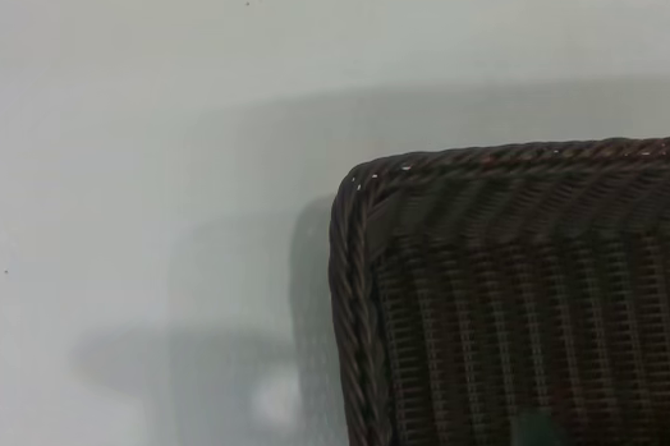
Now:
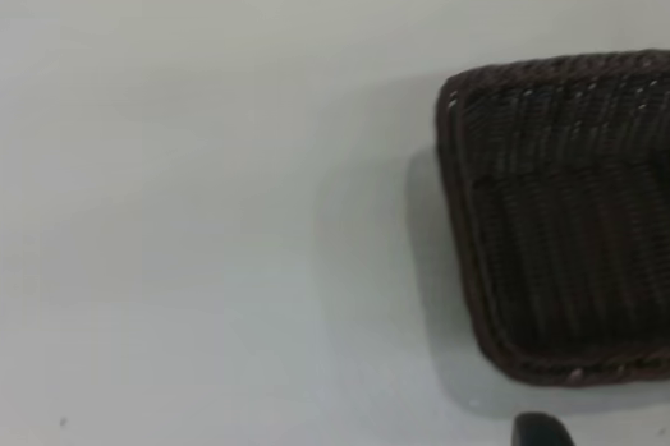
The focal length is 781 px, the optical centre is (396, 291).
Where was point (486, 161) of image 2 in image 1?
[395, 235]
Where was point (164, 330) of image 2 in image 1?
out of view
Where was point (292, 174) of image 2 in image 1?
[144, 231]
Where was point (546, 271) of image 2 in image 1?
[456, 376]
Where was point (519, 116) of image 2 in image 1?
[440, 203]
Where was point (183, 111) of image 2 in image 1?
out of view
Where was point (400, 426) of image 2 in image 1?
out of view
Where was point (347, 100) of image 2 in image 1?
[221, 128]
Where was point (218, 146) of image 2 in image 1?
[41, 187]
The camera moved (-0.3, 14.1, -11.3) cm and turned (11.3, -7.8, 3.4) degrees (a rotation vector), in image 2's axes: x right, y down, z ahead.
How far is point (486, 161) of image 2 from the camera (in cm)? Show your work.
Same point in image 1: (395, 235)
Lens distortion: small
With the camera's turn undone = (395, 235) rotated by (-11.3, 7.8, -3.4) degrees = (504, 387)
Shift in y = 387 - 161 = 226 px
Pixels from centre = 387 - 291 = 96 px
Depth = (focal length * move down - pixels from centre * move ahead) / shift = (781 * 14.1 - 96 * (-11.3)) / 226 = (11012.1 - (-1084.8)) / 226 = 12096.9 / 226 = 53.5 cm
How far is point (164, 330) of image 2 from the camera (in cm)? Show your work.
Same point in image 1: out of view, so can't triangulate
Depth by eye ≈ 50.2 cm
